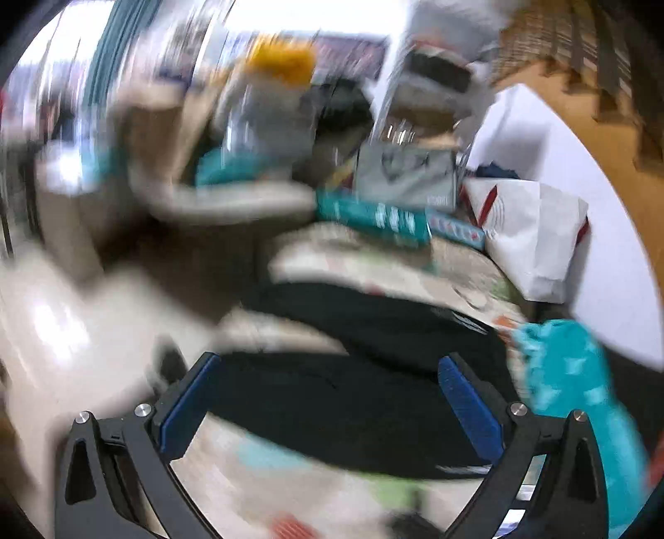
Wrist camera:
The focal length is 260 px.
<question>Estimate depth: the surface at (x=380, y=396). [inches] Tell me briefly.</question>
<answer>The camera sees the surface at (x=380, y=396) at a depth of 12.2 in.</answer>
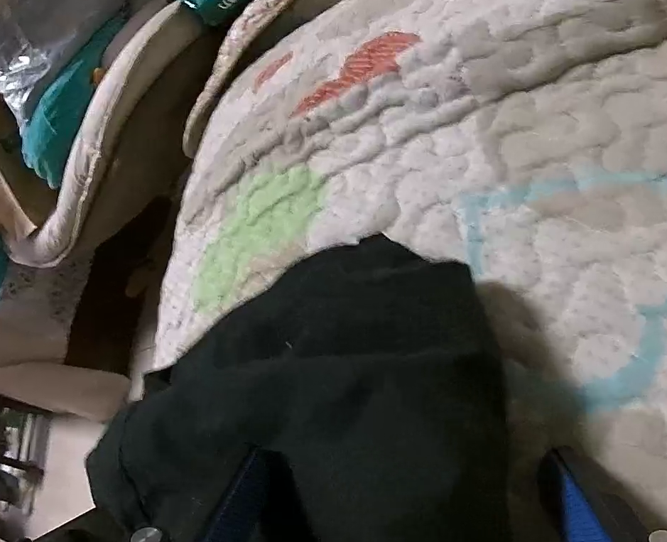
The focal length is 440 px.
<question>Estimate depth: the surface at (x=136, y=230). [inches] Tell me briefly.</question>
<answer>The camera sees the surface at (x=136, y=230) at a depth of 46.3 in.</answer>
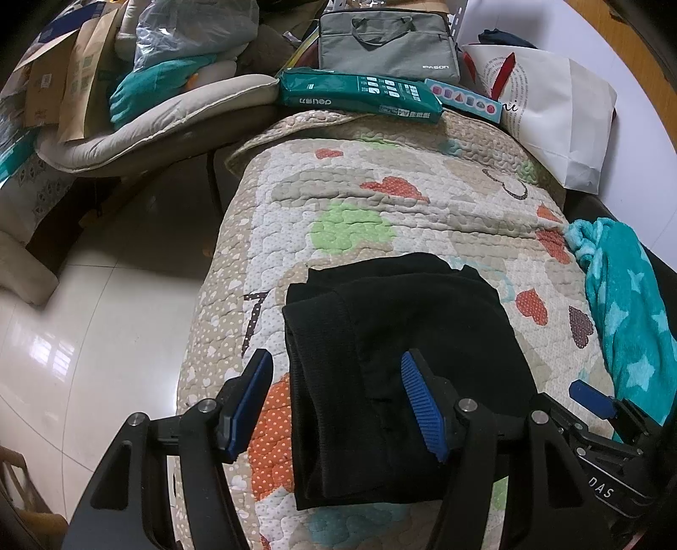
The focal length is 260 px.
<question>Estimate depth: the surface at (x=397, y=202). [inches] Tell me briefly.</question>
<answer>The camera sees the surface at (x=397, y=202) at a depth of 12.2 in.</answer>
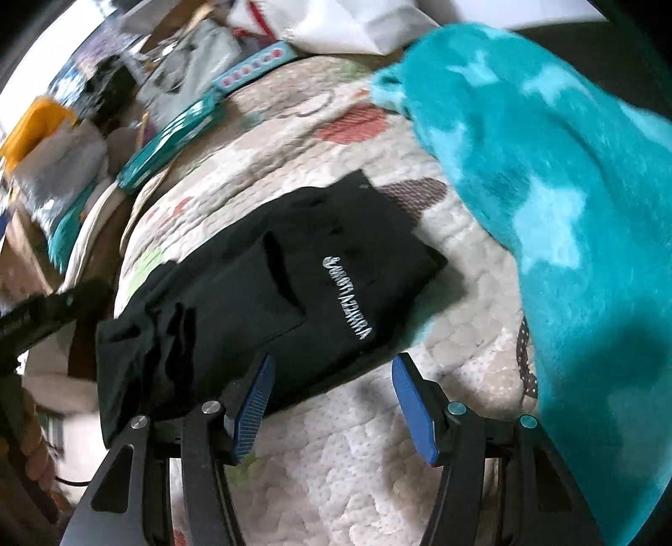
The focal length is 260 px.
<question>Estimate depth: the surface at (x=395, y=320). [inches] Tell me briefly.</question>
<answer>The camera sees the surface at (x=395, y=320) at a depth of 6.1 in.</answer>
